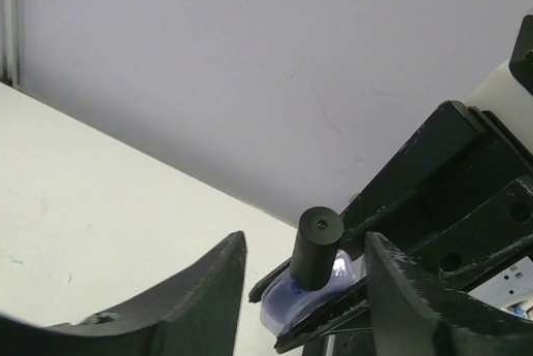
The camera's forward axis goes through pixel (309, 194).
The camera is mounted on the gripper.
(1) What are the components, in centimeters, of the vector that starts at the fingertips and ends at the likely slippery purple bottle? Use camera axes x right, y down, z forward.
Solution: 0.5, 1.1, -0.5
